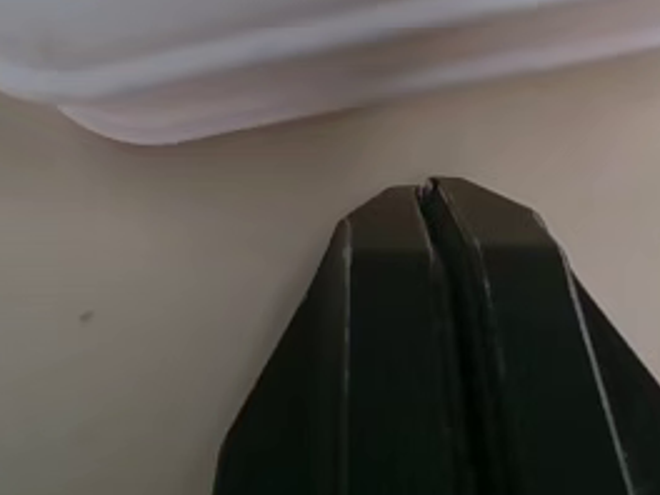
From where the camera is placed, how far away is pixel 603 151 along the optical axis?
0.101m

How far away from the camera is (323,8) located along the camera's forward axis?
0.081 meters

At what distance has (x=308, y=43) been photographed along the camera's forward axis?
8.3 centimetres

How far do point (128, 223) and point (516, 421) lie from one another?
0.055m

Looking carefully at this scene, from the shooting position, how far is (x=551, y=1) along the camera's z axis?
0.081 meters

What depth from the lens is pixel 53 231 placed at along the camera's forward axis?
10.4 centimetres

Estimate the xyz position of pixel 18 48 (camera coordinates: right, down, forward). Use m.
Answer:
(-0.026, -0.017, 0.083)

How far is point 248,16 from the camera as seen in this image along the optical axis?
8.1 cm

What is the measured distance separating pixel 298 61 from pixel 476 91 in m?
0.024

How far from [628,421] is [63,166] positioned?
0.067m

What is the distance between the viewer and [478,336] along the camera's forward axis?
0.219ft

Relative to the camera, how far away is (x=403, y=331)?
0.067m

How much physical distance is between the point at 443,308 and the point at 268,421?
0.014 meters

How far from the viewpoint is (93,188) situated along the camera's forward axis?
0.105 metres

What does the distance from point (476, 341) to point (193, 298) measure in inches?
1.63

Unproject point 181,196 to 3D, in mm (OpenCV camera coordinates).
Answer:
(-15, -6, 104)

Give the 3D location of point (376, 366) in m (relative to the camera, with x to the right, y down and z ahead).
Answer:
(0.003, 0.008, 0.065)
